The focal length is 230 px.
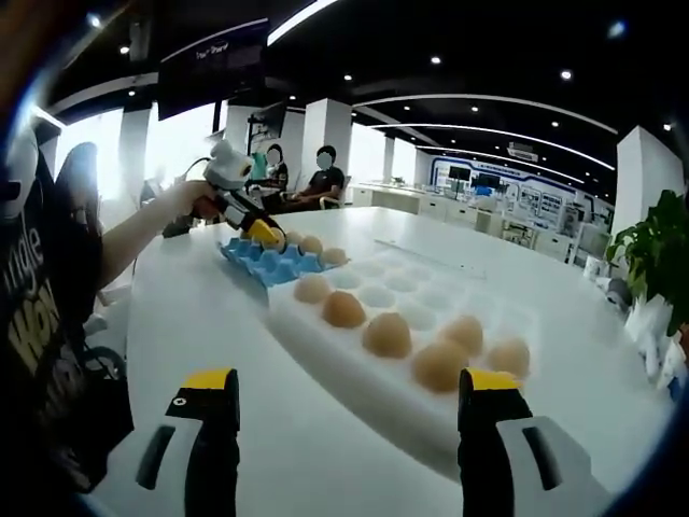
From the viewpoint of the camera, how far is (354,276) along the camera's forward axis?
311mm

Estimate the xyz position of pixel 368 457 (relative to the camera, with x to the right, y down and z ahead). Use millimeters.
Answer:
(14, 132, 117)

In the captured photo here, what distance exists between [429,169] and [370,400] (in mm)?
6836

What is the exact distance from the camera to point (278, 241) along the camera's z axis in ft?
1.196

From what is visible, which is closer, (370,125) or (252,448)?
(252,448)

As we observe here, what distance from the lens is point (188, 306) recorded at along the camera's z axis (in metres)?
0.257

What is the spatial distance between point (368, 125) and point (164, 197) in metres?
6.268

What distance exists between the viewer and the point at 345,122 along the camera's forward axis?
420.6cm

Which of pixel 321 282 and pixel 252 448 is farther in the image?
pixel 321 282

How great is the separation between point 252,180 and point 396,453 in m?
2.091

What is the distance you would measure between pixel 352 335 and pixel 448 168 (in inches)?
269.90

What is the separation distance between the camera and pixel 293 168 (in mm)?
4782

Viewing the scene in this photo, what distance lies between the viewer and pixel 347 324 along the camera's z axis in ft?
0.671

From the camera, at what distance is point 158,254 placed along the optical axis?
16.29 inches

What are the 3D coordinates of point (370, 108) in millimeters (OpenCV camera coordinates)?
(551, -3874, 4547)

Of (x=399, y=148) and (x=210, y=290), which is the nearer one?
(x=210, y=290)

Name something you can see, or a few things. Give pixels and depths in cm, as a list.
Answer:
- white tray [366, 377]: 15.7 cm

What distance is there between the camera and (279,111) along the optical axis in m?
1.519
